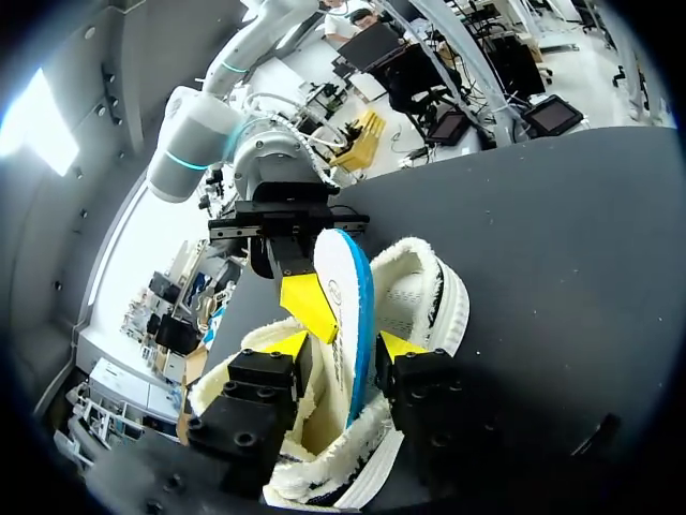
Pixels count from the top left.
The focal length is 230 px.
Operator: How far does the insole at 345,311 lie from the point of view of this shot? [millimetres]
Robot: ~101 millimetres.
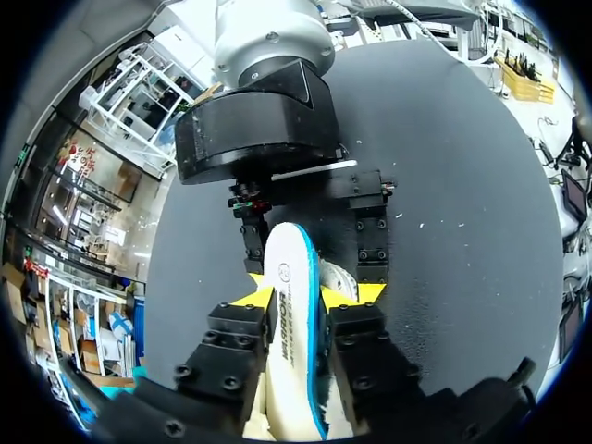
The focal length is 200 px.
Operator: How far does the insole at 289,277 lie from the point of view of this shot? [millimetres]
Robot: ~108 millimetres.
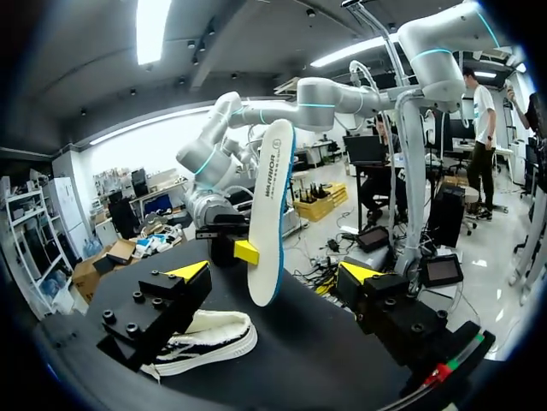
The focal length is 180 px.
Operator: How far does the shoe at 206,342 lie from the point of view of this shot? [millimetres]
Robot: ~188 millimetres.
